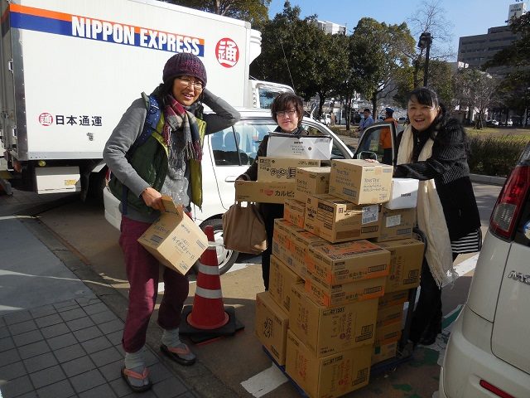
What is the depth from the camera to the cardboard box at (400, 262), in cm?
248.4
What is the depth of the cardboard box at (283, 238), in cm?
260.9
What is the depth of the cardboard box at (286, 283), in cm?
260.2
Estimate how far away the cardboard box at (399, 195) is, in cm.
244.9
